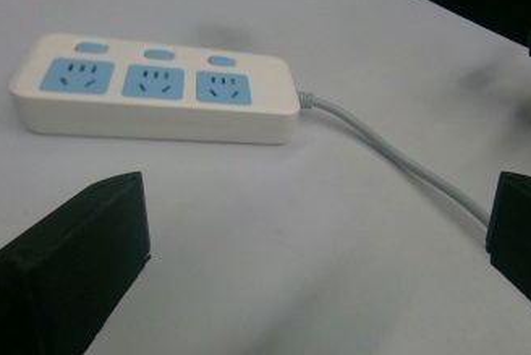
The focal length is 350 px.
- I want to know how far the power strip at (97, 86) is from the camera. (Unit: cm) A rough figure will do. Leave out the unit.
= 20
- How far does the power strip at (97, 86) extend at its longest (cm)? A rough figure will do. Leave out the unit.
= 17
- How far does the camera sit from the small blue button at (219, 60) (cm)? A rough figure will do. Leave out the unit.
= 25
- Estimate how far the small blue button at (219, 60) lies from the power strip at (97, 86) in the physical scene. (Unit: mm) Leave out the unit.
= 82
